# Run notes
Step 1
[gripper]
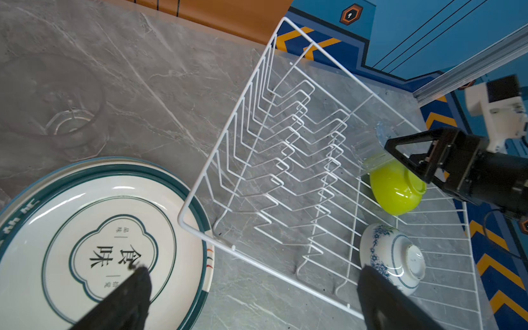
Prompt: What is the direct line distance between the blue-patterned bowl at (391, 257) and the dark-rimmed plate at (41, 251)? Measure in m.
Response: That's roughly 0.445 metres.

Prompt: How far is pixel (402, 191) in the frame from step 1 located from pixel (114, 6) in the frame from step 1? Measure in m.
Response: Somewhere around 0.590 metres.

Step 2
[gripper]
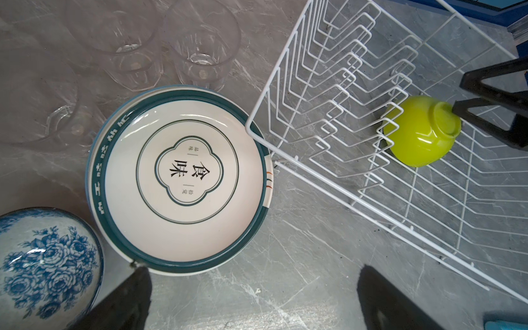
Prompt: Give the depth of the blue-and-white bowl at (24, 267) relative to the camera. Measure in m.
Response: Somewhere near 0.217 metres.

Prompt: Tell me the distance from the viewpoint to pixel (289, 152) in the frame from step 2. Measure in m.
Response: 0.333 metres or so.

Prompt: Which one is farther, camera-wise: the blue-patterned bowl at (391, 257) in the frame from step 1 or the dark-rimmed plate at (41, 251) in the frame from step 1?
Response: That's the blue-patterned bowl.

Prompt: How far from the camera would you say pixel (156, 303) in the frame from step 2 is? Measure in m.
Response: 0.254 metres from the camera.

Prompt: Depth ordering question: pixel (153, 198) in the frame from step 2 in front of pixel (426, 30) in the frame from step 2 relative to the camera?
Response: yes

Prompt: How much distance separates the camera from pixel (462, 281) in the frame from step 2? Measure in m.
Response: Looks like 0.387 metres.

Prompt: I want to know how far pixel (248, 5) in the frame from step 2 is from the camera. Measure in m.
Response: I'd say 0.359 metres.

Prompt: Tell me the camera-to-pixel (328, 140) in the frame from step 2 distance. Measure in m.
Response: 0.359 metres or so.

